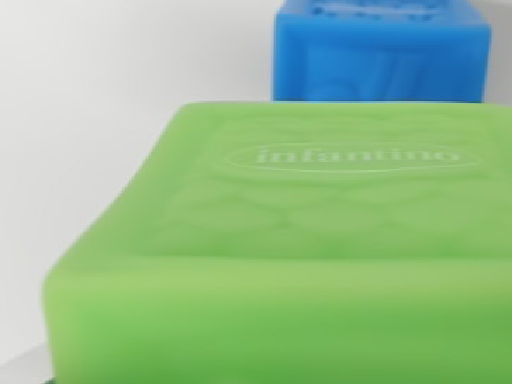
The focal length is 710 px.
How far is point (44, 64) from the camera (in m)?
0.228
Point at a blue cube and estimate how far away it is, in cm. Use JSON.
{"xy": [348, 44], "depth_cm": 17.6}
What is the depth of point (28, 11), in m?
0.223
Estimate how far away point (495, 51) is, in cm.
22.6
